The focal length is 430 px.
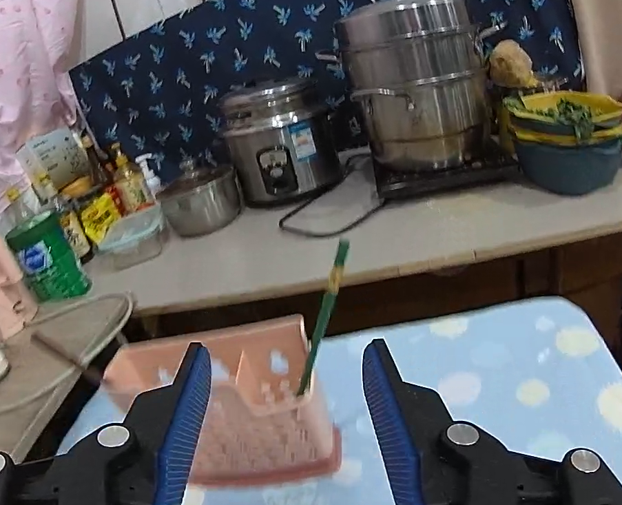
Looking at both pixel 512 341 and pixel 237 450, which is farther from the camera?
pixel 512 341

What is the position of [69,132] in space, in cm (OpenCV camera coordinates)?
(-74.7, -37.4, 113.9)

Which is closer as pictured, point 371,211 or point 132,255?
point 371,211

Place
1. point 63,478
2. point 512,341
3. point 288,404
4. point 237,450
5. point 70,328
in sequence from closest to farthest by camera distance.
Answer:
point 63,478 → point 288,404 → point 237,450 → point 512,341 → point 70,328

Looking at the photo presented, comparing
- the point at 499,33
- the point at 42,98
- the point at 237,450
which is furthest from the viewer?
the point at 42,98

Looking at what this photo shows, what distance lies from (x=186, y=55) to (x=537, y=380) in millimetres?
1118

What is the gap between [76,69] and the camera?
43.06 inches

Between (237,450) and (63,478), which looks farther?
(237,450)

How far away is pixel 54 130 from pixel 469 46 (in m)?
1.127

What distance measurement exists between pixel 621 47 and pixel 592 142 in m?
0.504

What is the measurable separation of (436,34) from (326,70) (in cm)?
45.6

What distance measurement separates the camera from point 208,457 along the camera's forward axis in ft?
1.192

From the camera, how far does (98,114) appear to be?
1.174 m

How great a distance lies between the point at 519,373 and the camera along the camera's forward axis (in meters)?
0.407

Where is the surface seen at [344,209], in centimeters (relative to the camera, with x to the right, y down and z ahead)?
(6.6, -8.7, 85.2)

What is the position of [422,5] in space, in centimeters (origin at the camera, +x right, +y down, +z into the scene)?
(19.6, -42.1, 62.6)

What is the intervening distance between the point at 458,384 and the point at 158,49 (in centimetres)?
111.6

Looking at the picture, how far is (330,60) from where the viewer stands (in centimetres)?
104.4

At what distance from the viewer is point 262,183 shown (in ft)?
2.998

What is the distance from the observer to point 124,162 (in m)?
1.058

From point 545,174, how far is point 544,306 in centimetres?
30.1

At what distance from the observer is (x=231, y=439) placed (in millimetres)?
348

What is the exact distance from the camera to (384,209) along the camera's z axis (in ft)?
2.628
